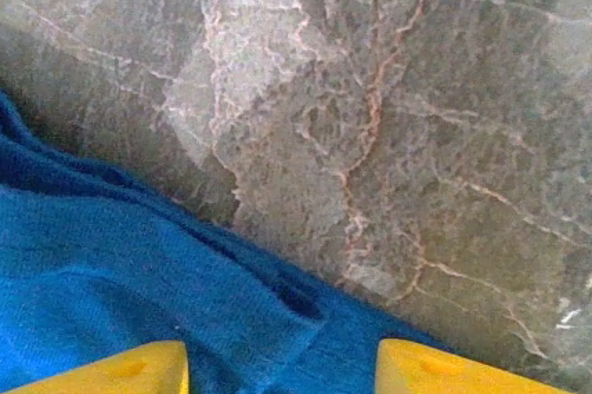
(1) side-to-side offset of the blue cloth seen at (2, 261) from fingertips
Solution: 1.9 inches to the left
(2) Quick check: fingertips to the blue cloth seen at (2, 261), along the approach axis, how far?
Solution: 0.3 inches
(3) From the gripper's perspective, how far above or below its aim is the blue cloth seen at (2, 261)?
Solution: 0.6 inches up
